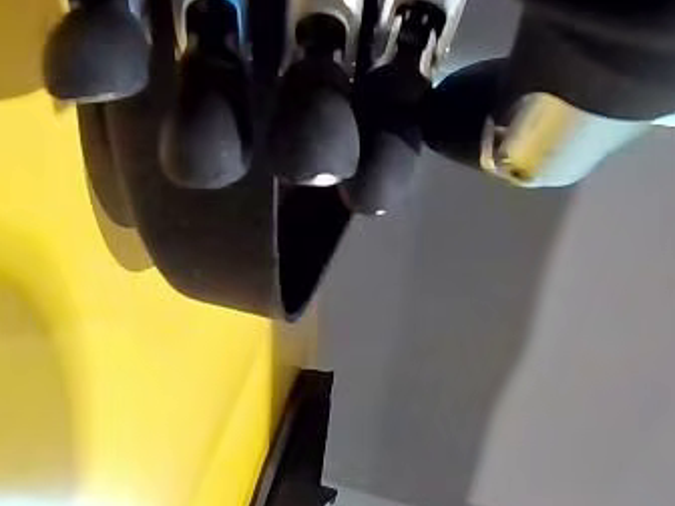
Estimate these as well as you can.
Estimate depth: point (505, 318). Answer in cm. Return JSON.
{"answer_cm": 68.4}
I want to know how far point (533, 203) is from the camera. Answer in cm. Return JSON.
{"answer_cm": 61.9}
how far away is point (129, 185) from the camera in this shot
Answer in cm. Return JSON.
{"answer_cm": 15.3}
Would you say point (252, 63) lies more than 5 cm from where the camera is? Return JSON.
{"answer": true}
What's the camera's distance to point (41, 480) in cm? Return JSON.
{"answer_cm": 17.9}
